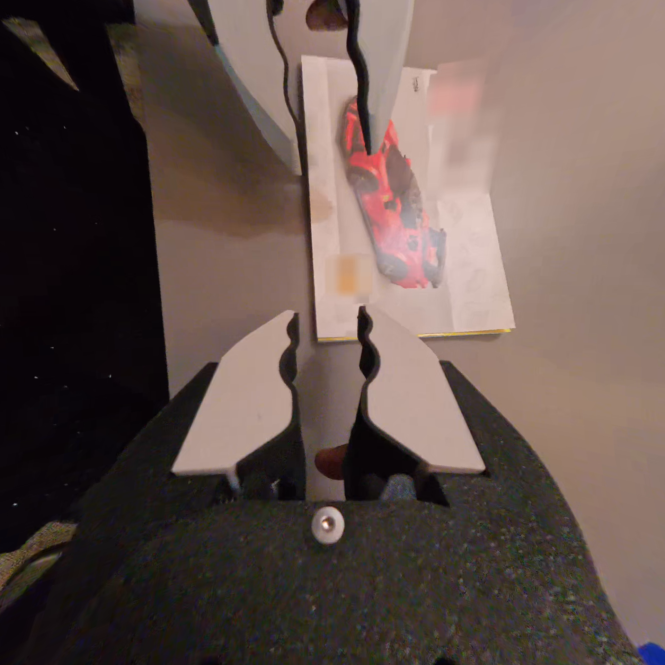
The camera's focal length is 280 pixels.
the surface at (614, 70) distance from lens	24 cm
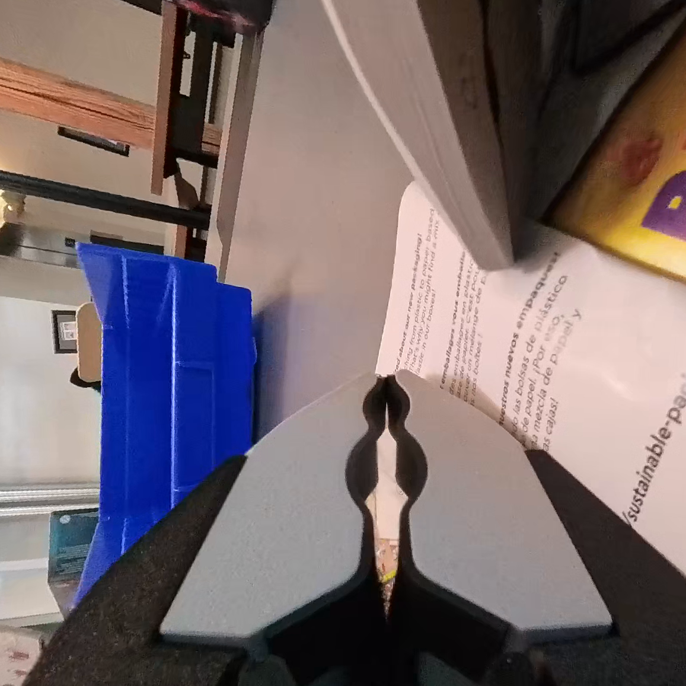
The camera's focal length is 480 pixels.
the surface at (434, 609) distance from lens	6 cm
